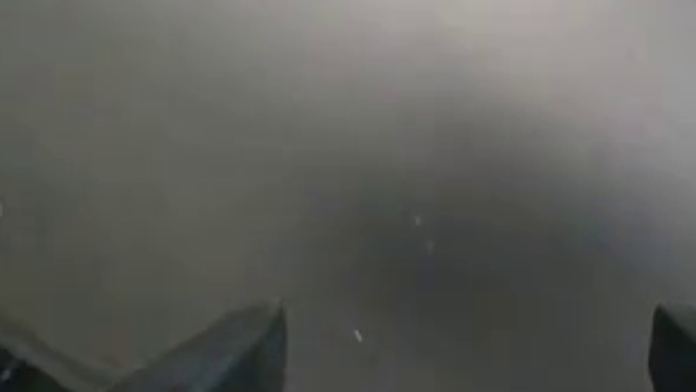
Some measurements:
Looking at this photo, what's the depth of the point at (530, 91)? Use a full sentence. The point at (530, 91) appears at a camera distance of 205 mm.
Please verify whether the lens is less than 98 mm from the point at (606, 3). No
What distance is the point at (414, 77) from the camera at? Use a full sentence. In this image, the depth of the point at (414, 77) is roughly 210 mm.
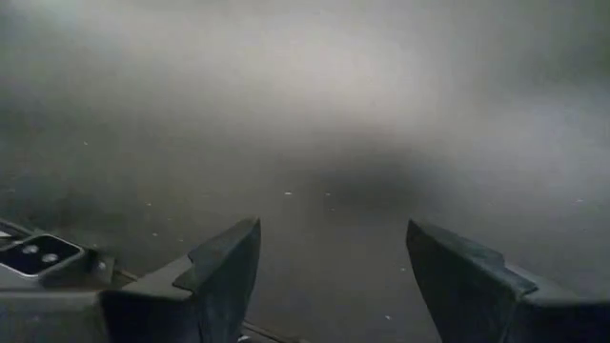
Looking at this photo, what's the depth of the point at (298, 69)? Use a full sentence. The point at (298, 69) appears at a camera distance of 211 mm.
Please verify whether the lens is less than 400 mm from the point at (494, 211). Yes
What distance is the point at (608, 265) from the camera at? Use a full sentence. In this image, the depth of the point at (608, 265) is roughly 192 mm.
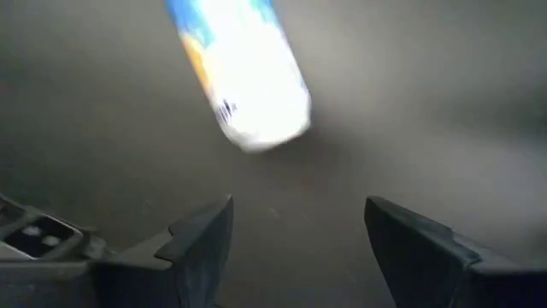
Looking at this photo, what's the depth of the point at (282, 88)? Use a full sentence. The point at (282, 88) appears at a camera distance of 165 mm.
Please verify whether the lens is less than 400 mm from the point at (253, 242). Yes
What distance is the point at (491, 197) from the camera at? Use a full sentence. In this image, the depth of the point at (491, 197) is roughly 234 mm.
